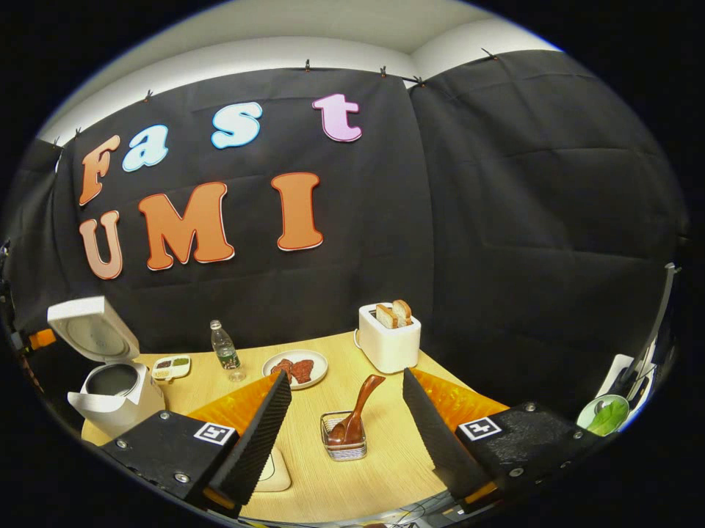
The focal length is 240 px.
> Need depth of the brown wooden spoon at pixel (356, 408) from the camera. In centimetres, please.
It's roughly 31.3 centimetres from the lens.
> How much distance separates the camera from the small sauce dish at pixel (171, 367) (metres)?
Close to 0.557 metres.
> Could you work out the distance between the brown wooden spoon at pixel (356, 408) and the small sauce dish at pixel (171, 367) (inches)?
Around 27.8 inches.
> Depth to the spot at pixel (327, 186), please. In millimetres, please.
Estimated at 794 millimetres.
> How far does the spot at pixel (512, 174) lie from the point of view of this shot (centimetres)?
59.1 centimetres or so.
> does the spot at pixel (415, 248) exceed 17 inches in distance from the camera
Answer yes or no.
yes
